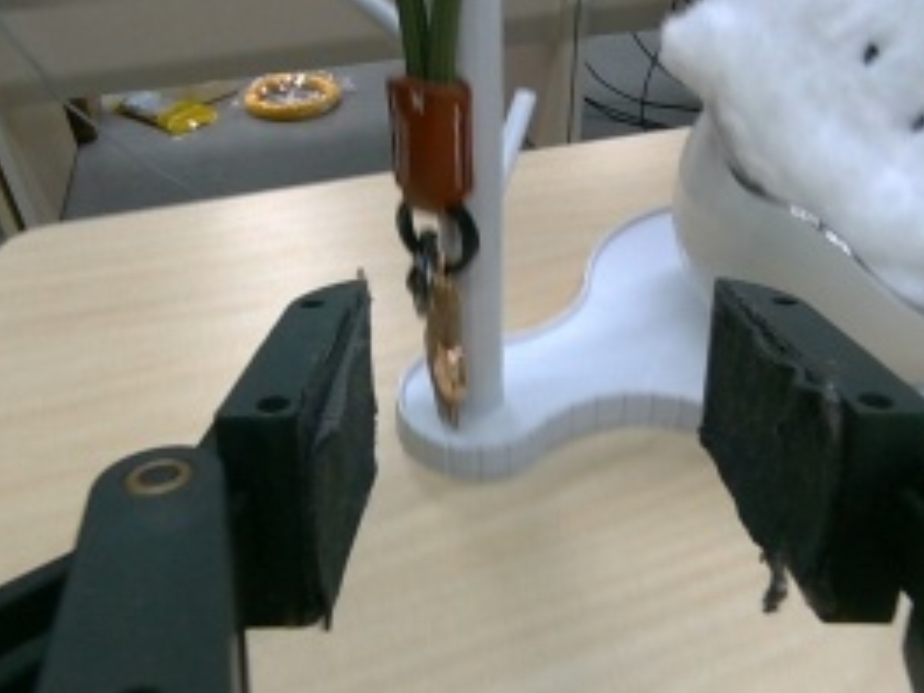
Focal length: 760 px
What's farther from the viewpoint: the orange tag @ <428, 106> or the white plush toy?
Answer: Between the orange tag @ <428, 106> and the white plush toy, the greater distance from the camera belongs to the white plush toy.
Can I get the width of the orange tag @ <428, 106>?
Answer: The width of the orange tag @ <428, 106> is 0.8 inches.
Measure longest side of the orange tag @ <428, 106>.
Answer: Judging from the image, the orange tag @ <428, 106> is about 1.3 inches long.
